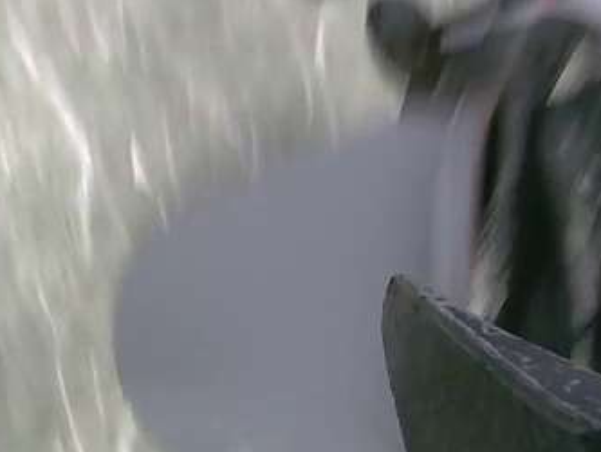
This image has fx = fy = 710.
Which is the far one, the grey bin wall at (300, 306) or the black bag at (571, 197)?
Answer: The grey bin wall
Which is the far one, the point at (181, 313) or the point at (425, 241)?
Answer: The point at (181, 313)
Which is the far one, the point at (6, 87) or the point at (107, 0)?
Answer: The point at (107, 0)
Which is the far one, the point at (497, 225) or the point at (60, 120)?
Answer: The point at (60, 120)
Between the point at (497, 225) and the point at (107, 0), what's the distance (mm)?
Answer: Approximately 345 mm
